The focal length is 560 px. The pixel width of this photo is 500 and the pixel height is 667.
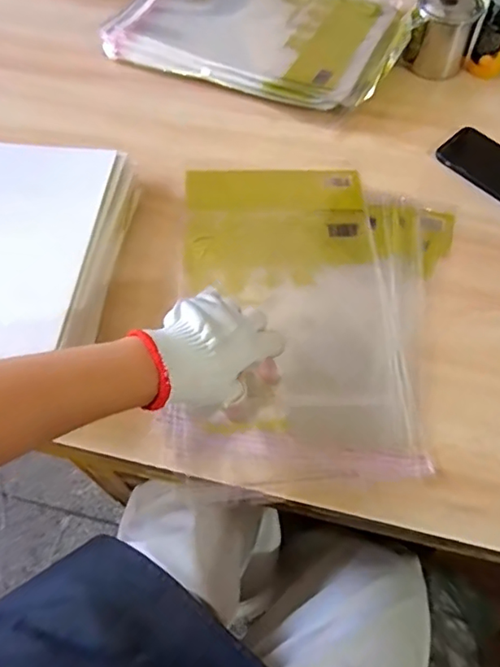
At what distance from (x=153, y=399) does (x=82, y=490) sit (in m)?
0.95

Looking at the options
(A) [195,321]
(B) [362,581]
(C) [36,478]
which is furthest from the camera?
(C) [36,478]

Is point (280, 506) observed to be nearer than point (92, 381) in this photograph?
No

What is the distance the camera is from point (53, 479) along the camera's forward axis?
1.29 metres

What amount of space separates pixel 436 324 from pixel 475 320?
43mm

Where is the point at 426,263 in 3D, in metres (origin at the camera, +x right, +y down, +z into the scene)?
(0.198, -0.078, 0.608)

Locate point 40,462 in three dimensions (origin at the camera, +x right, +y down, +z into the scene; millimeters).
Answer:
(-469, 289, 1296)

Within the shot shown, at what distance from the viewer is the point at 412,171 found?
67.4cm

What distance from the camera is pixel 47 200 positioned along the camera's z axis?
61.4 cm

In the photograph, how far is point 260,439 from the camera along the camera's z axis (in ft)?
1.71

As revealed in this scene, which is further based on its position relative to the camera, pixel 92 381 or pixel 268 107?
pixel 268 107

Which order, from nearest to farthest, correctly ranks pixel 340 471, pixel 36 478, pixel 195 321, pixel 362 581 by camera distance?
pixel 195 321 → pixel 340 471 → pixel 362 581 → pixel 36 478

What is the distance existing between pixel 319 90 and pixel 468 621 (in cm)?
102.4

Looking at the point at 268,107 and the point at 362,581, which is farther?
the point at 268,107

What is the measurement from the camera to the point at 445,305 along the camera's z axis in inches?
23.10

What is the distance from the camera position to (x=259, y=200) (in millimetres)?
661

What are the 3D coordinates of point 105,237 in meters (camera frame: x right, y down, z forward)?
(-0.148, -0.099, 0.581)

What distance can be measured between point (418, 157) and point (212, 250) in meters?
0.29

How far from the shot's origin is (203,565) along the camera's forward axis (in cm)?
56.0

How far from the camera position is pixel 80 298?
54.2cm

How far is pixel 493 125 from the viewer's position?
0.71 m

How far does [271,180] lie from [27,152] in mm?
275

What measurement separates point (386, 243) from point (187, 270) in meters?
0.23
